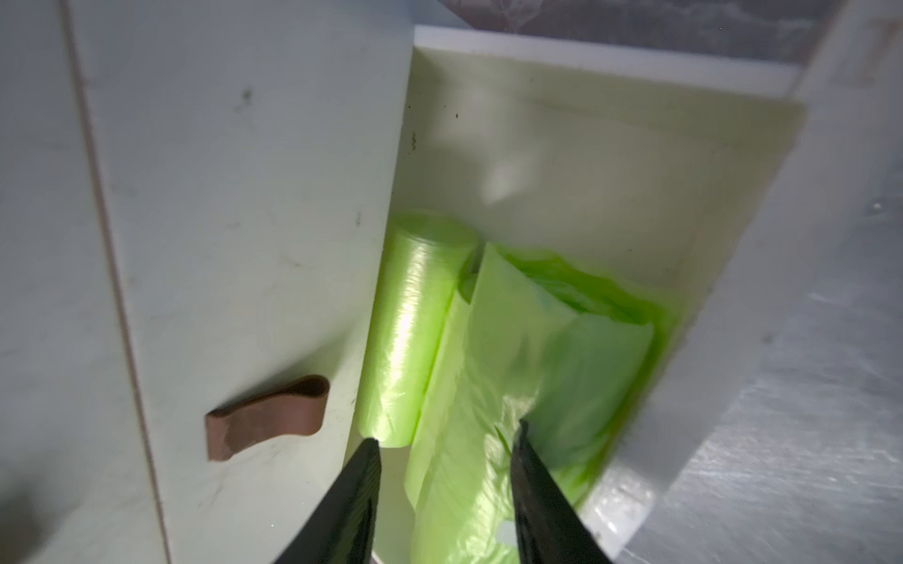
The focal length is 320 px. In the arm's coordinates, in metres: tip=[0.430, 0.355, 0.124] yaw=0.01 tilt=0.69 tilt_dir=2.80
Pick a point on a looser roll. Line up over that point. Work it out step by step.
Looser roll: pixel (431, 243)
Where the gripper would land: (475, 424)
Offset right in the image ≈ -0.041 m
Offset up in the image ≈ 0.051 m
Image right, in the arm's axes = (cos(yaw), sin(yaw)) = (cos(0.01), sin(0.01)) = (1.000, 0.010)
Image up, in the arm's axes = (-sin(yaw), cos(yaw)) = (-0.010, 1.000)
Move = offset right × image right + offset up × image up = -0.041 × (1.000, 0.010) + 0.051 × (-0.010, 1.000) = (-0.042, 0.051) m
Goal = tip + move = (0.430, 0.355) + (-0.042, 0.051) = (0.388, 0.406) m
Distance to move = √((-0.042)² + 0.051²) = 0.066 m
Lined up before the move (within 0.02 m)? 0.066 ≥ 0.02, so no
